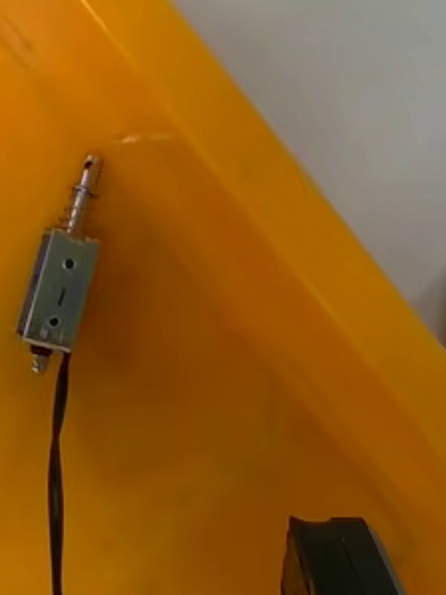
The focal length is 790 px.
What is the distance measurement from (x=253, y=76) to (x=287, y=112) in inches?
0.60

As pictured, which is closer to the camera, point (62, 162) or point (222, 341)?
point (62, 162)

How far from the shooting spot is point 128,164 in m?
0.203

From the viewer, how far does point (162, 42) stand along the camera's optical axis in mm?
150

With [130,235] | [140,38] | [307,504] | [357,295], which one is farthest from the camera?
[307,504]

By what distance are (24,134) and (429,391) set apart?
119 mm

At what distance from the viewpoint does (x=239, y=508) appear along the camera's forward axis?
9.57 inches

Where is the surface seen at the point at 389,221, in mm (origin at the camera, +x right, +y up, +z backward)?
(51, 24, -252)

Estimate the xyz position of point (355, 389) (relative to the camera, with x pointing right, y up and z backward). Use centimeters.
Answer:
(3.1, -2.1, -19.7)

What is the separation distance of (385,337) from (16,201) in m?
0.101

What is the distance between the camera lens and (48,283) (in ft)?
0.650

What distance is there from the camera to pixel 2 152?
205 mm

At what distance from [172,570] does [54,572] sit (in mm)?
34

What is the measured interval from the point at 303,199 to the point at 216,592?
13.2cm

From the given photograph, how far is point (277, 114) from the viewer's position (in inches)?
9.25

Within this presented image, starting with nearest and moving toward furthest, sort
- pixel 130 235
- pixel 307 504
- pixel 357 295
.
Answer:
pixel 357 295 → pixel 130 235 → pixel 307 504

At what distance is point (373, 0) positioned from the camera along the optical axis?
0.241 metres

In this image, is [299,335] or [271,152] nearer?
[271,152]

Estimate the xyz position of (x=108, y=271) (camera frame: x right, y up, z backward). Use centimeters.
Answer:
(-3.2, 0.7, -22.0)

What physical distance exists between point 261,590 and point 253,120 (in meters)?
0.150

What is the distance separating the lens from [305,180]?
166mm

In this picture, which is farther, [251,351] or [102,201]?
[251,351]

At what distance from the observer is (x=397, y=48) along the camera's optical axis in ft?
0.807
